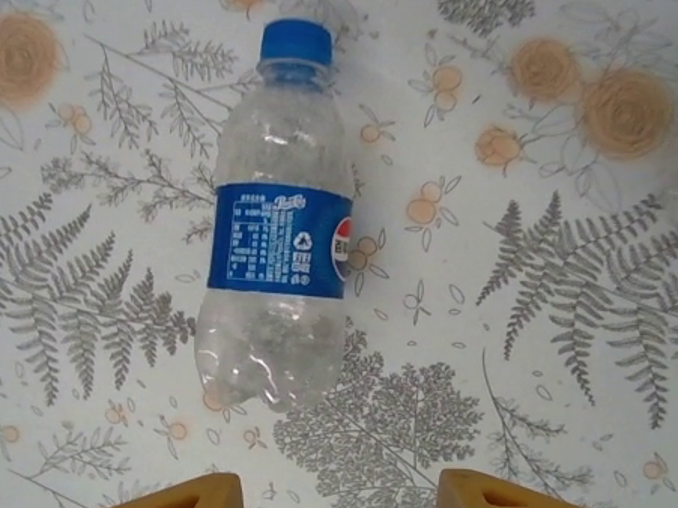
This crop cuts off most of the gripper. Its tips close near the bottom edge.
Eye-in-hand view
(1) Quick sanity check: is the blue-capped Pepsi bottle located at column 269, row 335 closer than 0.3 metres to the end effector tips? (Y/N)
Solution: Y.
